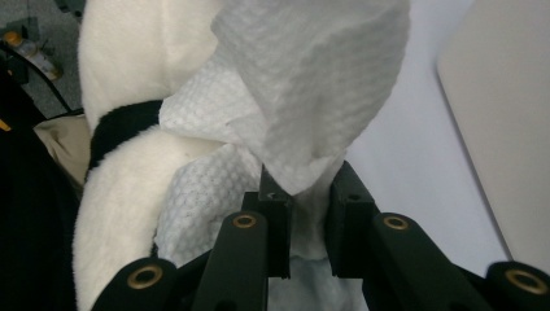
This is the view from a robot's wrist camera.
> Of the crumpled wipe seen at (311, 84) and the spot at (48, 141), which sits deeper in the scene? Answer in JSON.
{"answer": "spot at (48, 141)"}
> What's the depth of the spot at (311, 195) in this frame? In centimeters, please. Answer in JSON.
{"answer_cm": 8.3}
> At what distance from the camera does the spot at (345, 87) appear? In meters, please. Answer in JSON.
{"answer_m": 0.069}
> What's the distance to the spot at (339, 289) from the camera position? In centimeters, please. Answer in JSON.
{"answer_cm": 8.6}
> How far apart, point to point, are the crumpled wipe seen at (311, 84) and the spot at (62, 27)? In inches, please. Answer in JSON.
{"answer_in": 59.8}
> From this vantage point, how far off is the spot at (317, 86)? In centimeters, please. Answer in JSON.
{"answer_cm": 7.0}
